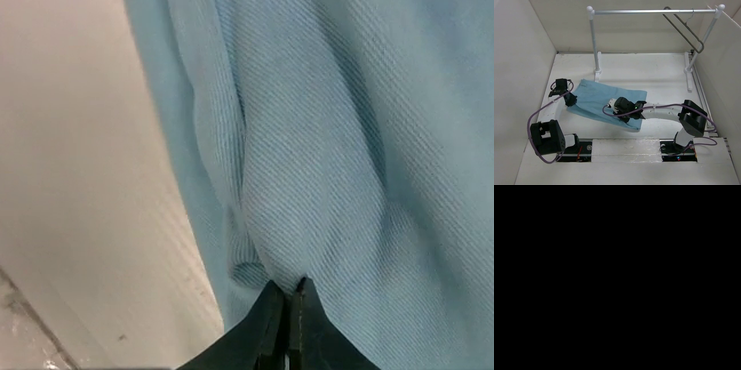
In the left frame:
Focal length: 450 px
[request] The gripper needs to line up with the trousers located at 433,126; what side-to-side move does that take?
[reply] right 5.0 cm
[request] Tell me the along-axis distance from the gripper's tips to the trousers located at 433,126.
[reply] 5.2 cm
